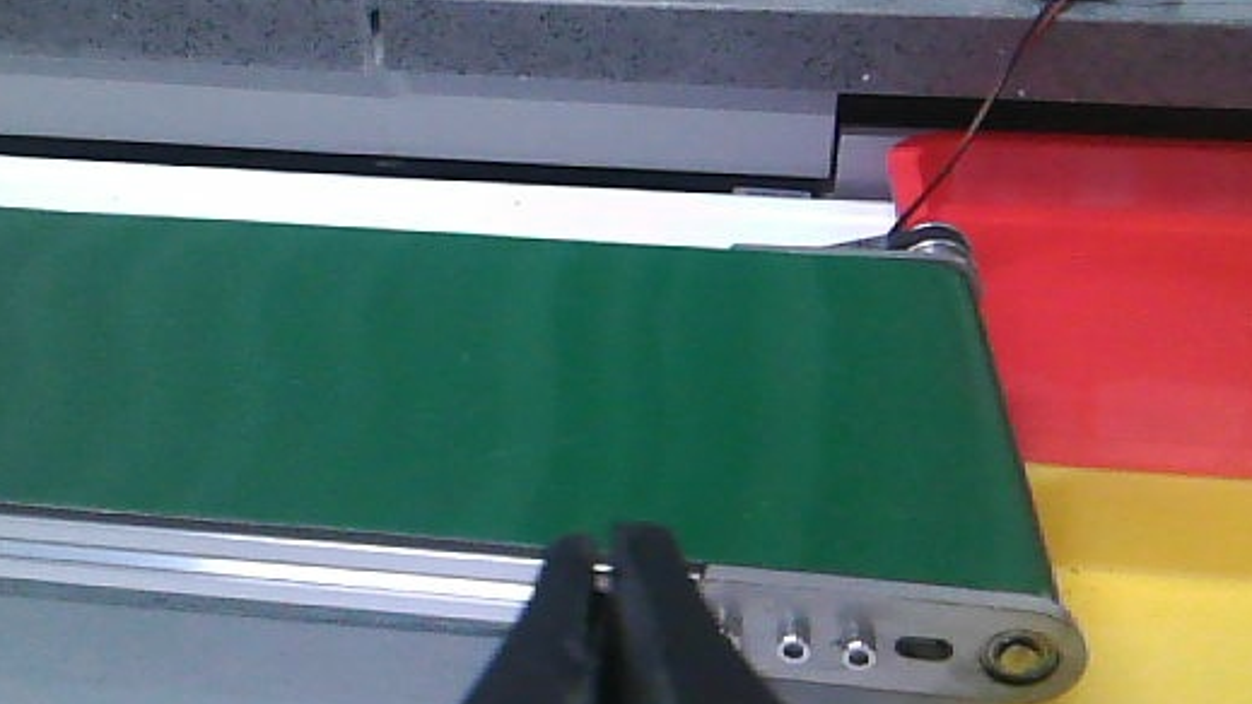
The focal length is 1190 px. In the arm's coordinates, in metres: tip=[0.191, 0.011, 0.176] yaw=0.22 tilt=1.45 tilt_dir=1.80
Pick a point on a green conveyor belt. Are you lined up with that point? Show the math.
Green conveyor belt: pixel (787, 406)
Going straight down, the gripper lands: below the image
Offset right in the image ≈ 0.041 m
Offset up in the image ≈ 0.175 m
Image right, in the arm's axes = (cos(yaw), sin(yaw)) = (cos(0.22), sin(0.22)) = (0.976, 0.218)
Image up, in the arm's axes = (-sin(yaw), cos(yaw)) = (-0.218, 0.976)
Move = offset right * image right + offset up * image up = 0.041 * (0.976, 0.218) + 0.175 * (-0.218, 0.976) = (0.002, 0.180) m
Target = tip + move = (0.191, 0.011) + (0.002, 0.180) = (0.193, 0.191) m
Length of the move = sqrt(0.002^2 + 0.180^2) = 0.180 m
Lined up (within 0.02 m)? 0.180 >= 0.02, so no
